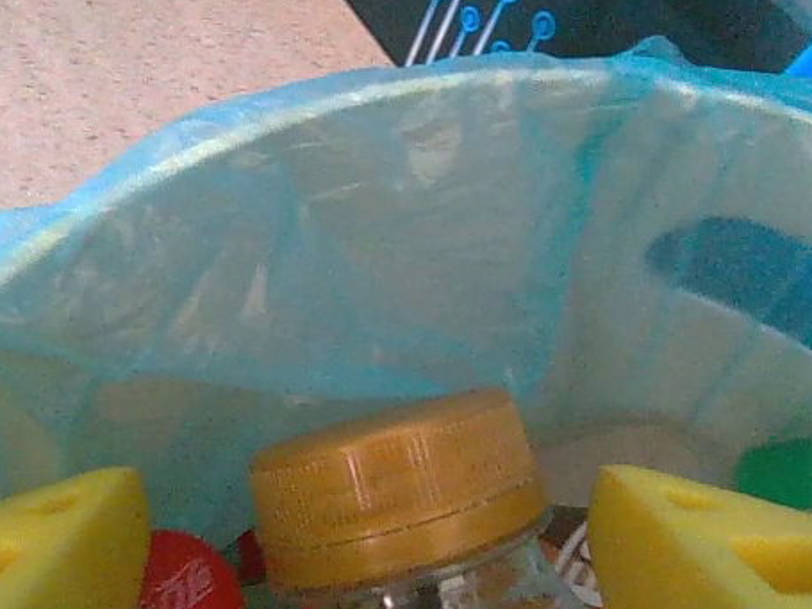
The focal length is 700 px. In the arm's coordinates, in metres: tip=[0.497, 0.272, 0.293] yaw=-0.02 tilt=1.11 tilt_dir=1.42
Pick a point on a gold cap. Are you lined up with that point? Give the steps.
Gold cap: pixel (391, 493)
Spot straight below the gripper: (368, 502)
Gap right in the image: about 0.000 m
Gap up in the image: about -0.001 m
Image right, in the arm's axes = (cos(yaw), sin(yaw)) = (cos(-0.02), sin(-0.02)) = (1.000, -0.020)
Image up, in the arm's axes = (-sin(yaw), cos(yaw)) = (0.020, 1.000)
Move = gap right * image right + gap up * image up = 0.000 * (1.000, -0.020) + (-0.001) * (0.020, 1.000) = (0.000, -0.001) m
Goal = tip + move = (0.497, 0.272) + (0.000, -0.001) = (0.497, 0.271) m
Length of the move = sqrt(0.000^2 + (-0.001)^2) = 0.001 m
Lined up (within 0.02 m)? 0.001 < 0.02, so yes
